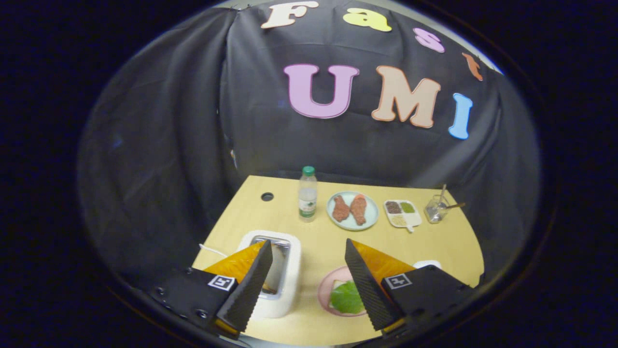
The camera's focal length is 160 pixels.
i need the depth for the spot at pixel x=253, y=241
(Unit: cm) 29.1 centimetres
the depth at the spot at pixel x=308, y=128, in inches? 28.4 inches
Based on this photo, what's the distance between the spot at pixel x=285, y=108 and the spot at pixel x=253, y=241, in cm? 65.5 centimetres
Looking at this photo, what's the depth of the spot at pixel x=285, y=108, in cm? 67.1 centimetres
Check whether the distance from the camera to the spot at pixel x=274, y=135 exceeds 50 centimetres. yep
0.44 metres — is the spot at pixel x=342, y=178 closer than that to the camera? nope
